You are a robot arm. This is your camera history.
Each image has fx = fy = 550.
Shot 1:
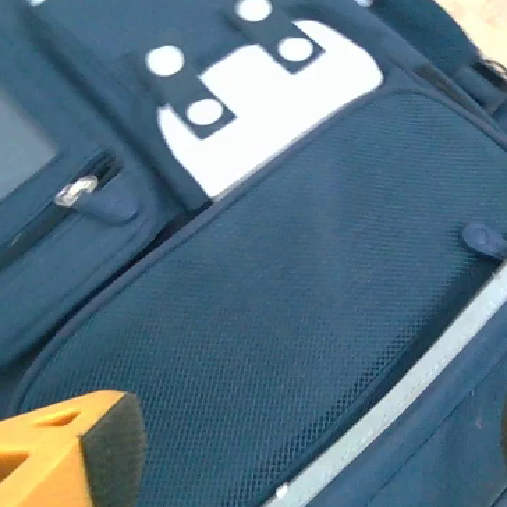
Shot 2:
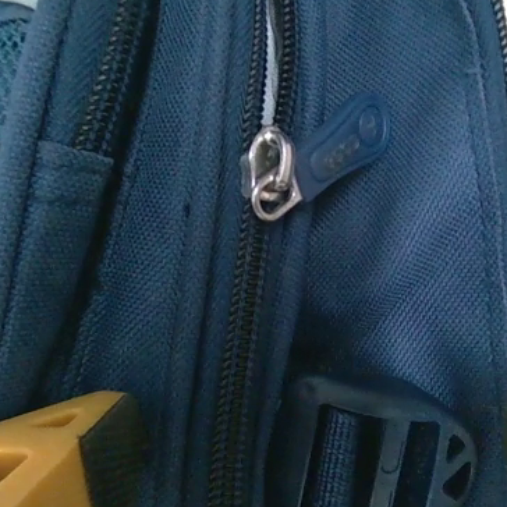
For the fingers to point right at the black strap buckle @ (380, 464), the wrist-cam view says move down.
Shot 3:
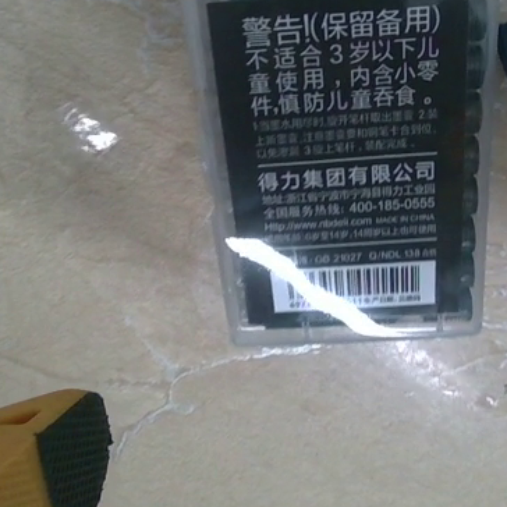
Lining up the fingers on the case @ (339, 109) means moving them 0.2 cm right and 4.4 cm up.
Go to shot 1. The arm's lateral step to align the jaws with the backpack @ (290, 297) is 1.3 cm left.
